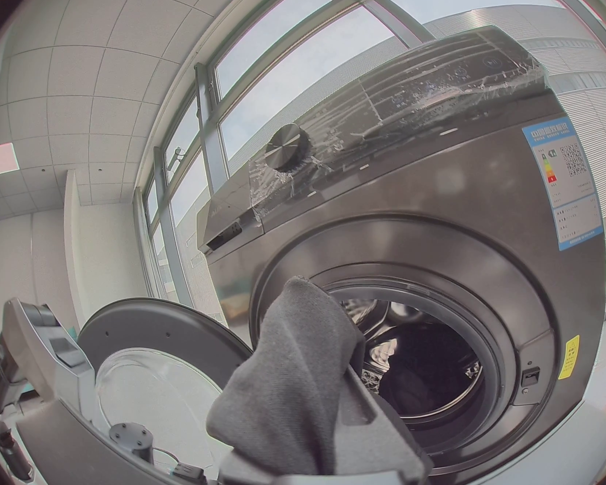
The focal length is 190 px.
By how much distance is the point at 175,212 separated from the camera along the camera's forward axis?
88.40 inches

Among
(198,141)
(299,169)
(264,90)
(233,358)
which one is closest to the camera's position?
(299,169)

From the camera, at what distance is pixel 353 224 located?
7.49 inches

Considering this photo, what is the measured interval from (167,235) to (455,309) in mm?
2901

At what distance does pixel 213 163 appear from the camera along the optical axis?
134.4 centimetres

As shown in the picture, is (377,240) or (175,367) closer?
(377,240)

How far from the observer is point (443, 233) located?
14.0 cm

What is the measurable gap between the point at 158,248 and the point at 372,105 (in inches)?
146.13

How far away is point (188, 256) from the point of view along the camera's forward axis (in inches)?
80.47

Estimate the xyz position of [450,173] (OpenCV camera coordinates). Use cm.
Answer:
(12.2, -5.9, 12.7)

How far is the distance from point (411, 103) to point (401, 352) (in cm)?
55.3

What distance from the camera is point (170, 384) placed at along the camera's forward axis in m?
0.223

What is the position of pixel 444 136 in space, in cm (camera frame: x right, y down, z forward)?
(11.8, -9.2, 12.3)

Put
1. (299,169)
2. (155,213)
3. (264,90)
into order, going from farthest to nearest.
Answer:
(155,213) → (264,90) → (299,169)

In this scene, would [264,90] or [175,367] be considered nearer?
[175,367]

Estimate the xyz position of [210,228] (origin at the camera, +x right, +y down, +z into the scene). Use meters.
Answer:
(-0.173, -0.027, 0.339)

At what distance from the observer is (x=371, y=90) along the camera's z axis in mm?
155

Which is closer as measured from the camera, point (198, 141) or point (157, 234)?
point (198, 141)

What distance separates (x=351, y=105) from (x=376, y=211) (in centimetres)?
11.6

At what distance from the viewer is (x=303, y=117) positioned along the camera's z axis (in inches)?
8.34

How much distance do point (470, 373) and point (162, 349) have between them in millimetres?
623

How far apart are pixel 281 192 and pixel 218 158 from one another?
1.459m

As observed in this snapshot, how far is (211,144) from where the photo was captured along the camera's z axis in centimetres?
138.7
